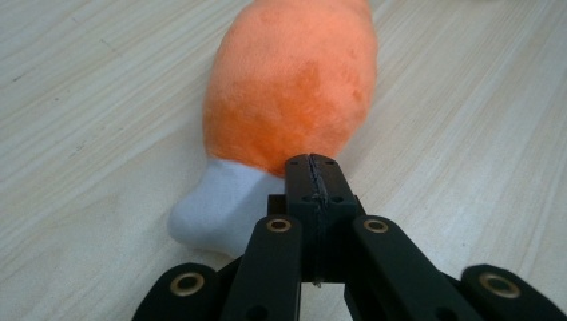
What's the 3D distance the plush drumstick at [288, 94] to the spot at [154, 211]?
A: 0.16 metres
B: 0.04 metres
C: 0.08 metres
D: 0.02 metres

C

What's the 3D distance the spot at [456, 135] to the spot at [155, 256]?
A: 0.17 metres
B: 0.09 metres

A

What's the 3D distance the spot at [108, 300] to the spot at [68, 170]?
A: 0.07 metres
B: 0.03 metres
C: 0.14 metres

A

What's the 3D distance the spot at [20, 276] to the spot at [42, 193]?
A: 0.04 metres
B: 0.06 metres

A

